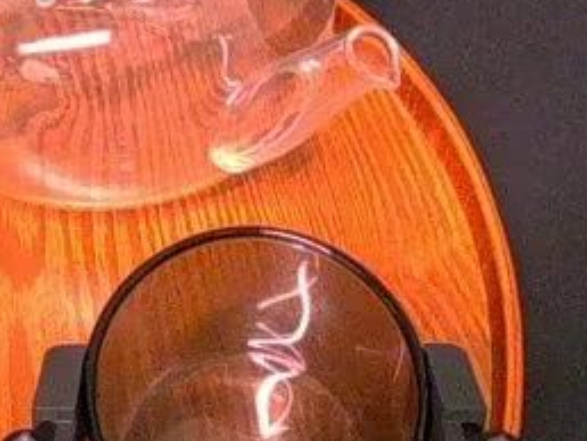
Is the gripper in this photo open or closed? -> Not clear from this view
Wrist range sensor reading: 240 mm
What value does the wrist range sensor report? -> 240 mm
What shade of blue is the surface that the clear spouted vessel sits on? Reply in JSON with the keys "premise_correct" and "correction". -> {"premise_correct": false, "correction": "The surface is orange-brown with a wood grain, not blue."}
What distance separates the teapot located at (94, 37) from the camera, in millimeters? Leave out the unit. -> 222
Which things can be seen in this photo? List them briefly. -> Glass teapot, dark see-through round vessel, round wooden tray, dark background surface, dark grey parts at the bottom
